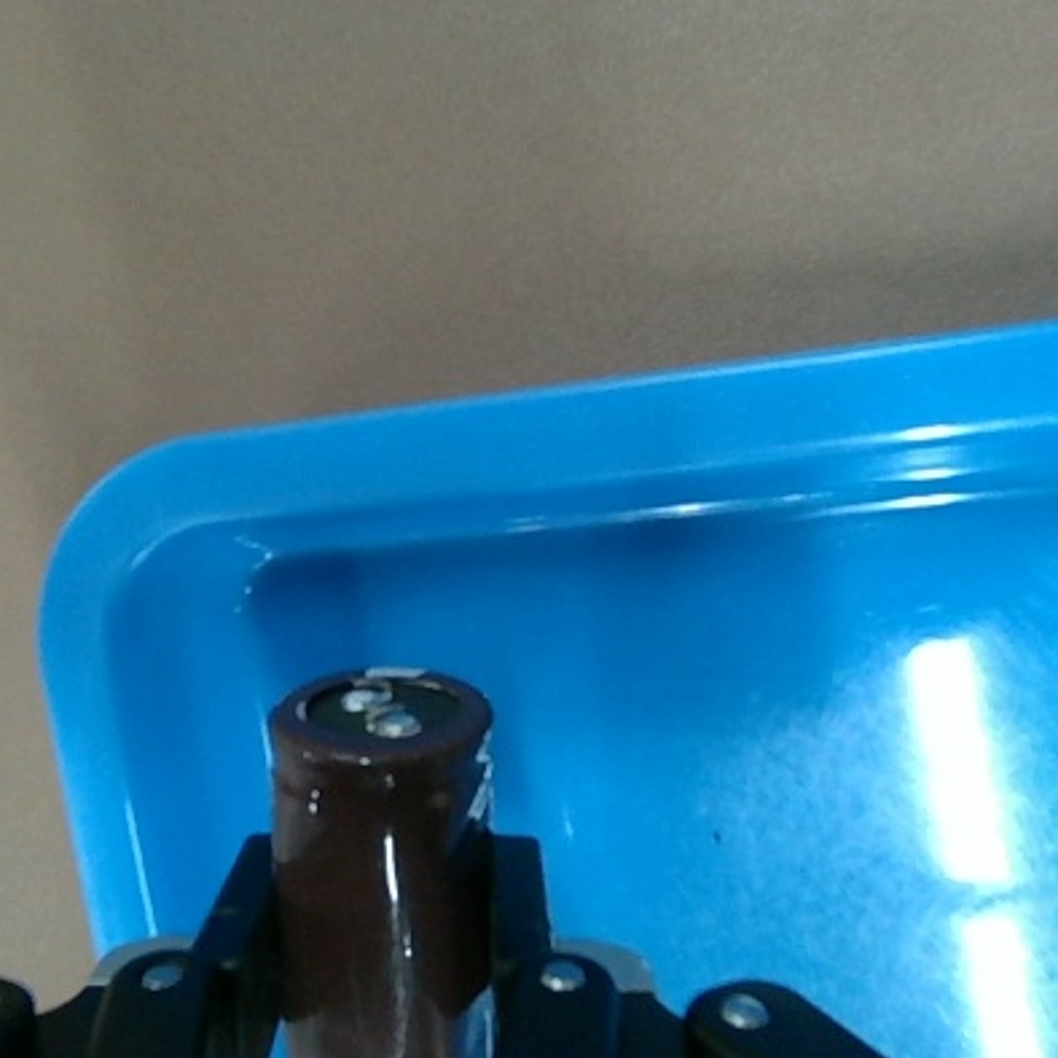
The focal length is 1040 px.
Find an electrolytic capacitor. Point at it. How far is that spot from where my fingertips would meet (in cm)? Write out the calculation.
Where the fingertips would meet: pixel (389, 934), depth ≈ 16.4 cm
Electrolytic capacitor: pixel (374, 919), depth ≈ 12.8 cm
Forward = object depth - fingertip depth = 12.8 - 16.4 = -3.6 cm
Right of the fingertips ≈ 0.0 cm
Down from the fingertips ≈ -1.5 cm
Total distance = √(forward² + right² + down²) = √((-3.6)² + 0.0² + (-1.5)²) = 3.9 cm
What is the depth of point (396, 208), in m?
0.18
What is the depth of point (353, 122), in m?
0.17
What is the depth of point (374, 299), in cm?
17.9
